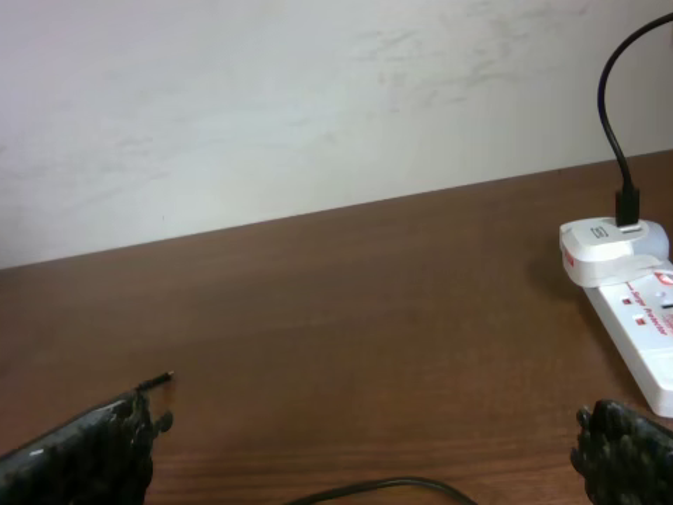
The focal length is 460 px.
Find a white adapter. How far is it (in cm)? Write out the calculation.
Location: (612, 254)
Edge pixels: (610, 218), (620, 282)
Span in the image = sqrt((620 - 610)**2 + (282 - 218)**2) = 65 px
Real span ~ 5.1 cm
Distance from the camera = focal length * real span / span in the image = 460 * 5.1 / 65 = 36.1 cm
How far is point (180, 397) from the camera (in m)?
0.368
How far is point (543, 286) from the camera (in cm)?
39.6
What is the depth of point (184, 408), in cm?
35.5
